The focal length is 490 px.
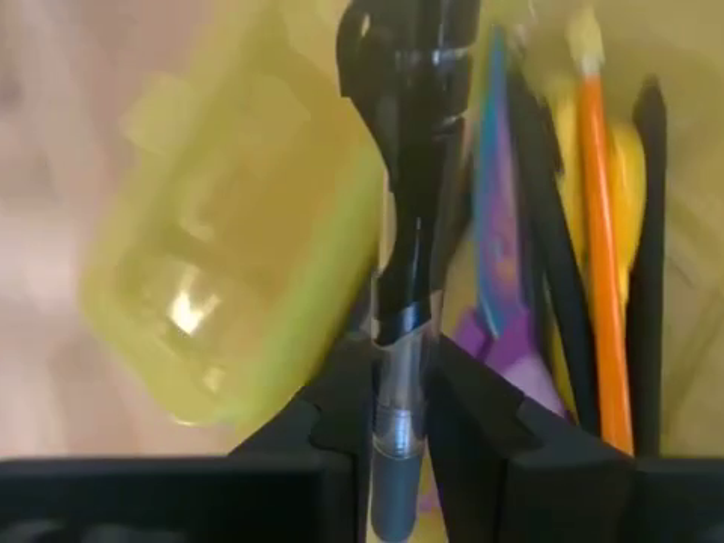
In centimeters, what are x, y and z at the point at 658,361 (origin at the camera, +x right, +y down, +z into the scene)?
(8.4, 2.5, 13.7)

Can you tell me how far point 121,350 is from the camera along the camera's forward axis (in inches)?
9.96

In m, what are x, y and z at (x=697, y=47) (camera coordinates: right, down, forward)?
(0.114, -0.076, 0.163)

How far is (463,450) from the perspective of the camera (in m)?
0.075

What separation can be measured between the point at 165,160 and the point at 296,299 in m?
0.124

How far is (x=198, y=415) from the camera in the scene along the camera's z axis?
223mm

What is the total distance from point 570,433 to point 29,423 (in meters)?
0.309

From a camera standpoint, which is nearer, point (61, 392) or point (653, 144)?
point (653, 144)

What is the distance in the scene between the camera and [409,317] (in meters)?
0.079

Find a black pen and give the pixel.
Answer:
[401,227]

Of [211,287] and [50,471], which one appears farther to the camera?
[211,287]

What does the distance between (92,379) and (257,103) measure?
17.1cm

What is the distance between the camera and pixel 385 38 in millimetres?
68

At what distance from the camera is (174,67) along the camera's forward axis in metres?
0.281

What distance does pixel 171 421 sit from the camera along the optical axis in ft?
0.752

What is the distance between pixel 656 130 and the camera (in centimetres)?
15.7

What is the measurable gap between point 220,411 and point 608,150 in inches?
7.27

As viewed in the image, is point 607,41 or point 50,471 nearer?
point 50,471
